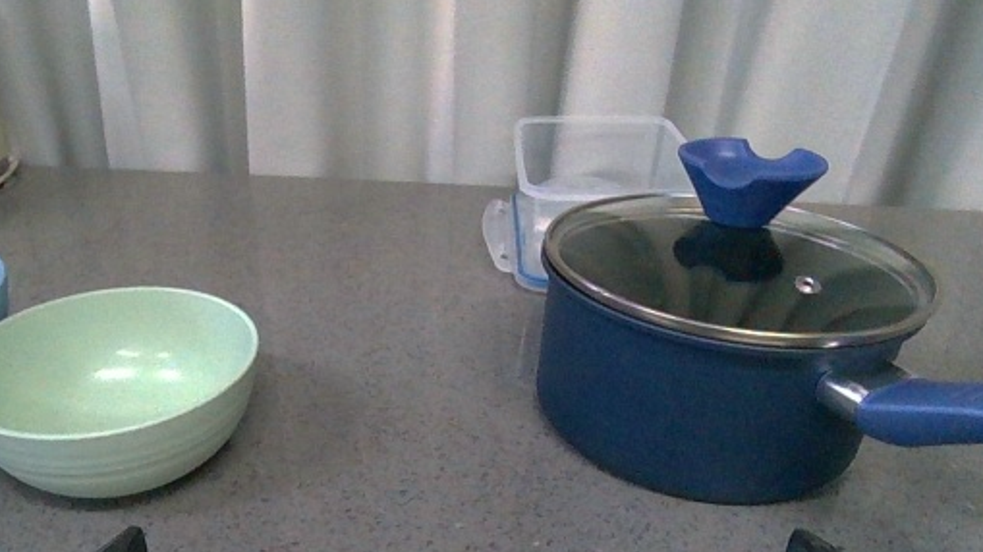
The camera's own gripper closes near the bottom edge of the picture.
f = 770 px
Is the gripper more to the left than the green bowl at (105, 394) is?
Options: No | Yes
No
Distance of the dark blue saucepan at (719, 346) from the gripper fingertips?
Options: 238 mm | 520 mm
238 mm
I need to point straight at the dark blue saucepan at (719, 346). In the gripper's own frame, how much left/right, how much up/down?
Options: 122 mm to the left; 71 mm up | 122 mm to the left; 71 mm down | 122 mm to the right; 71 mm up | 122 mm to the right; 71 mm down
122 mm to the right; 71 mm down
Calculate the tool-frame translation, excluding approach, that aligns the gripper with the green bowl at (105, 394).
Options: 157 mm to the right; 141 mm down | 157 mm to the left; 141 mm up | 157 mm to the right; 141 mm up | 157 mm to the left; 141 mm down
157 mm to the left; 141 mm down
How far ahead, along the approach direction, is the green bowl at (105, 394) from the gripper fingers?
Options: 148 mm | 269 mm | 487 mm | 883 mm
269 mm
